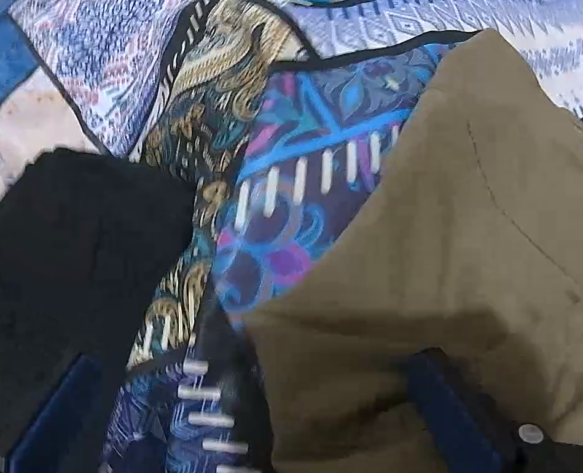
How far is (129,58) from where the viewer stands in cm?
29.8

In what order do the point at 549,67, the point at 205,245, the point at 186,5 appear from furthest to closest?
the point at 186,5
the point at 549,67
the point at 205,245

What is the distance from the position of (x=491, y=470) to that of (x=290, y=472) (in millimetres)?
58

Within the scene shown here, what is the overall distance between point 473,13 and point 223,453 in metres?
0.25

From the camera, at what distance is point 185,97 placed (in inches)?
8.16

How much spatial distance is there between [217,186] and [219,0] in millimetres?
133

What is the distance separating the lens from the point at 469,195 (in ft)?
0.38

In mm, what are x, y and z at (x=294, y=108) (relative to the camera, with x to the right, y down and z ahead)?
(2, -45, 127)

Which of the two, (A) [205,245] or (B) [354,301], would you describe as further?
(A) [205,245]

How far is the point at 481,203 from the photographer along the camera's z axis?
0.380 ft

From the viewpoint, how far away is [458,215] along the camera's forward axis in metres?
0.11

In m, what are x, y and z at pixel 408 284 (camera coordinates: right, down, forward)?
(0.035, 0.014, 0.108)

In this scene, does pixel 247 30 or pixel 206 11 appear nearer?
pixel 247 30

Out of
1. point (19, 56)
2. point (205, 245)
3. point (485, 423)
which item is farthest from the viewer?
point (19, 56)

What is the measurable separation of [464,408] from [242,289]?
71 mm

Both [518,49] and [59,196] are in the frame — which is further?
[59,196]

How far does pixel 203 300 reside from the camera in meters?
0.12

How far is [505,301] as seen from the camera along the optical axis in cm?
10.4

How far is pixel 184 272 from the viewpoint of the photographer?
0.490ft

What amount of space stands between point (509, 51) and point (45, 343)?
32.1 cm

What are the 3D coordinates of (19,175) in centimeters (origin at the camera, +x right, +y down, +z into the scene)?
(-25.7, -6.1, 28.8)

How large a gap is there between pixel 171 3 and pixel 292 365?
1.251 ft

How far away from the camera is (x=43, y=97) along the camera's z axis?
30.7 cm
